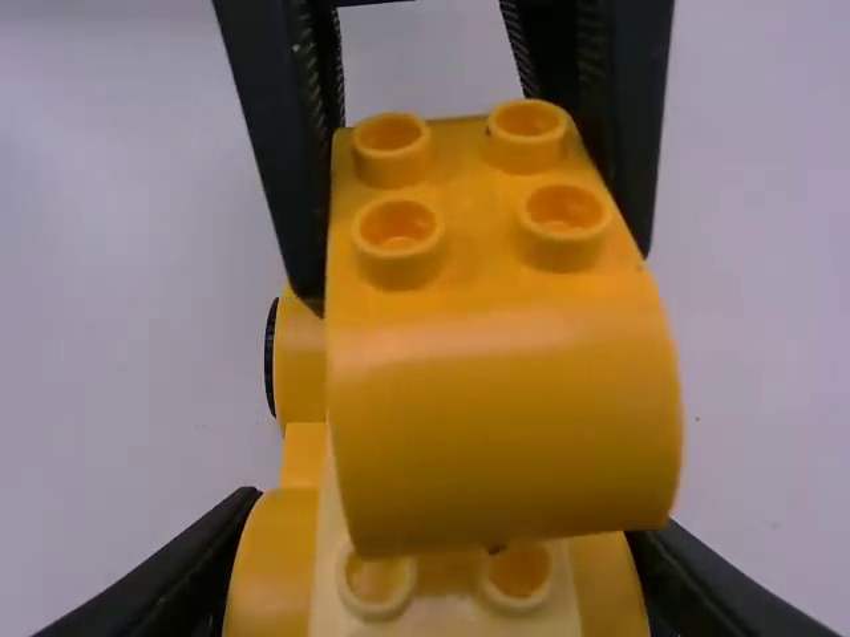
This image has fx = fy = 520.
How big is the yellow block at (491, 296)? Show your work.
Real span ≈ 5.2 cm
Edge pixels: (472, 118), (518, 538)
Apparent span = sqrt((518 - 472)^2 + (538 - 118)^2) = 423 px
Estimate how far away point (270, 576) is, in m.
0.069
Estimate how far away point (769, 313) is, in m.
0.144
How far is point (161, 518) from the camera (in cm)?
10.5
